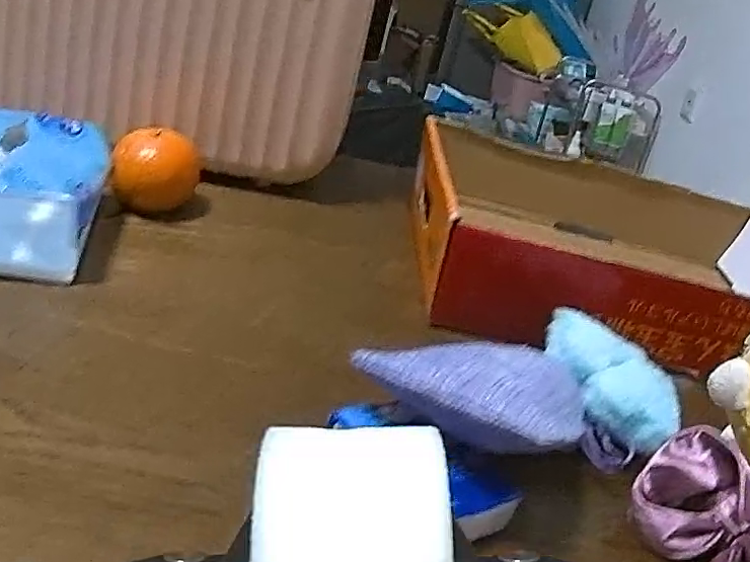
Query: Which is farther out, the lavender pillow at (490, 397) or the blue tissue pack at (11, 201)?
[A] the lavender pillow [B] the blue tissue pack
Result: [B]
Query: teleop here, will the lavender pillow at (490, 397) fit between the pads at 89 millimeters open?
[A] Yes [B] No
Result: [A]
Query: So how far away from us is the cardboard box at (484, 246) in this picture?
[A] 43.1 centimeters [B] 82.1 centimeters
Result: [A]
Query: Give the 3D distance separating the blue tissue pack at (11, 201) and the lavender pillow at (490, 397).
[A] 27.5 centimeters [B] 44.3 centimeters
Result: [A]
